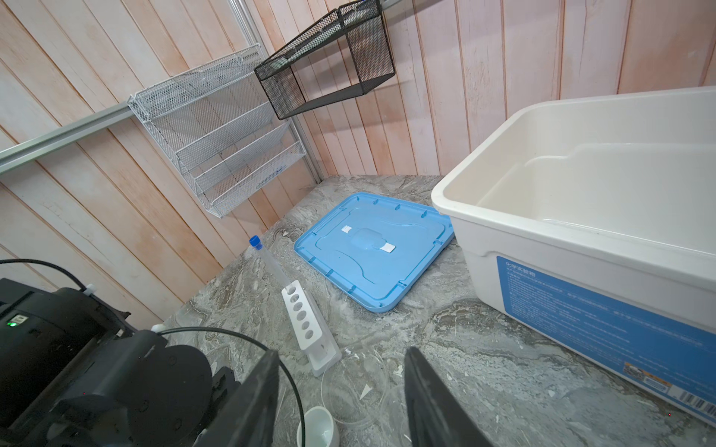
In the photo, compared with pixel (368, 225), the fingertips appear lower.
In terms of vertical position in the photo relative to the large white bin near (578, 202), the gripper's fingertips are further down.
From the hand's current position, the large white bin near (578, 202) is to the right.
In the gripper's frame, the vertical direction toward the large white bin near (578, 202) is down.
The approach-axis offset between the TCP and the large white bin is 0.261 m.
